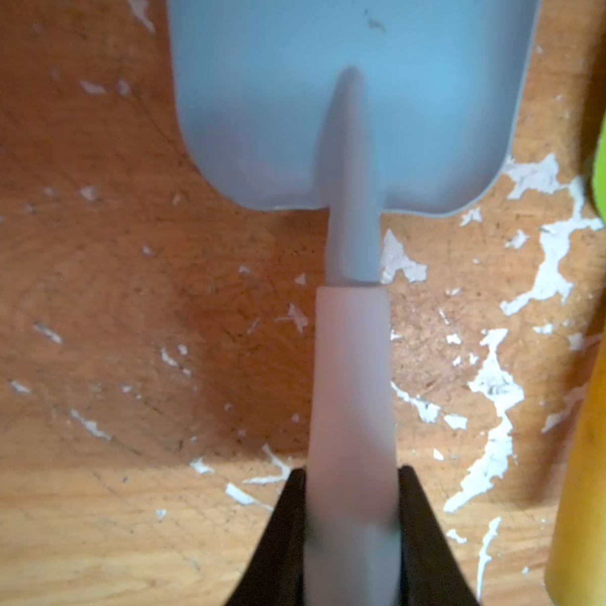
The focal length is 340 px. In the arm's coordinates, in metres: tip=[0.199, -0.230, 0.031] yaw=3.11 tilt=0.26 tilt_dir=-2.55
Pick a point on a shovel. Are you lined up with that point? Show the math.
Shovel: at (341, 72)
Spot straight below the gripper: (339, 446)
Error right in the image ≈ 0.001 m
Error up in the image ≈ 0.098 m
Image right, in the arm's axes = (cos(yaw), sin(yaw)) = (cos(3.11), sin(3.11)) = (-1.000, 0.032)
Image up, in the arm's axes = (-sin(yaw), cos(yaw)) = (-0.032, -1.000)
Move = error right × image right + error up × image up = 0.001 × (-1.000, 0.032) + 0.098 × (-0.032, -1.000) = (-0.004, -0.098) m
New position = tip + move = (0.199, -0.230) + (-0.004, -0.098) = (0.195, -0.328) m
Distance to move = √((-0.004)² + (-0.098)²) = 0.098 m
Lined up (within 0.02 m)? 0.098 ≥ 0.02, so no
